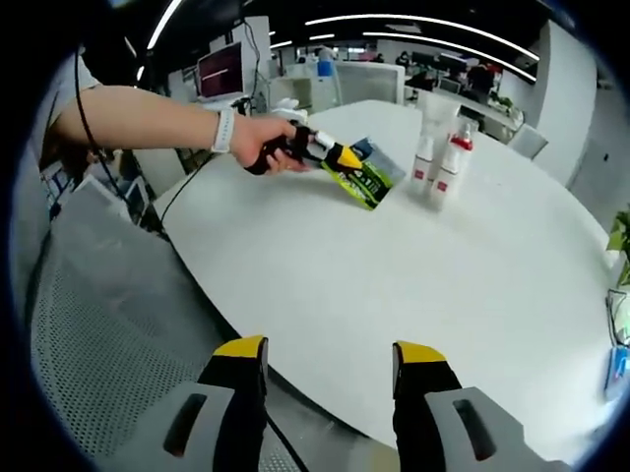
<question>Measure point (179, 123) to point (158, 289), straight line. I need it in cm. Reply in plain English.</question>
<answer>About 21.8 centimeters apart.</answer>
<question>Measure point (304, 117) to point (343, 143), straight line. I need it in cm. Reply in plain English.</question>
<answer>About 22.8 centimeters apart.</answer>
<question>Measure point (380, 315) to point (404, 190), straight line. I need it in cm. Reply in plain English.</question>
<answer>About 24.3 centimeters apart.</answer>
